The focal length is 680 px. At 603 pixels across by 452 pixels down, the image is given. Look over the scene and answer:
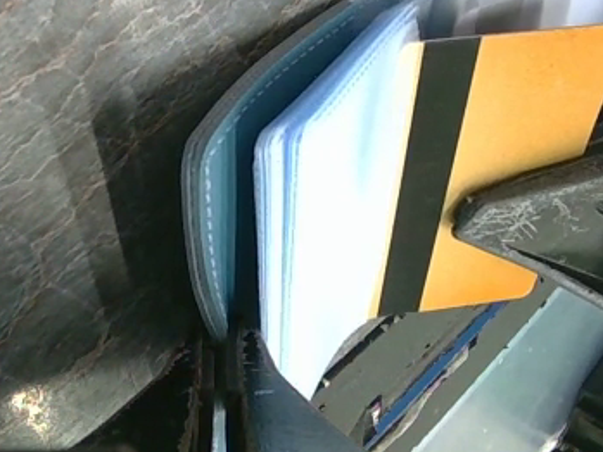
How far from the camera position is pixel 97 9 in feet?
0.310

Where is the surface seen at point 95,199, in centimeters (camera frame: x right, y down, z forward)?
(-3.4, -0.4, 11.0)

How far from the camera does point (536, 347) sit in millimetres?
460

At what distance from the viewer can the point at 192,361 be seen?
0.370ft

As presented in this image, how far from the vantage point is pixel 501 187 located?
176mm

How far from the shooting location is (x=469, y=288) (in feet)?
0.656

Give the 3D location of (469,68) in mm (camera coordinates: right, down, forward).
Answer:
(36, -34, 153)

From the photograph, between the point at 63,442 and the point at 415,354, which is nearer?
the point at 63,442

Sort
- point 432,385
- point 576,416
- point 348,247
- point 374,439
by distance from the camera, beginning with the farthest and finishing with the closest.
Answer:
point 576,416 > point 432,385 > point 374,439 > point 348,247

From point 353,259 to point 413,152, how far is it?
29 millimetres

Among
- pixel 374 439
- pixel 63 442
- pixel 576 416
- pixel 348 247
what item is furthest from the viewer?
pixel 576 416

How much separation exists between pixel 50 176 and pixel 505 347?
0.333 metres

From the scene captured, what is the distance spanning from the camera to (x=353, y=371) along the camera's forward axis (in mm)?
235

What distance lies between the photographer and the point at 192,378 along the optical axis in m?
0.105

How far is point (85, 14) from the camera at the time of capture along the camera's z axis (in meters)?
0.093

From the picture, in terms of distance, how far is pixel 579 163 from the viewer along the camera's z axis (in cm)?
17.7

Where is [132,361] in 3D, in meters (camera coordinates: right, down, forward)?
(-0.035, 0.028, 0.136)

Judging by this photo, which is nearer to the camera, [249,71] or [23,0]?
[23,0]

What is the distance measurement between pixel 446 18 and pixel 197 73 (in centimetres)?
6.5

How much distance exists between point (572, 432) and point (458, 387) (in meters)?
0.587

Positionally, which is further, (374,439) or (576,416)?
(576,416)

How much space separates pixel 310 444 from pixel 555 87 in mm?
115

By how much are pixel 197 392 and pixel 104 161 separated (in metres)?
0.040
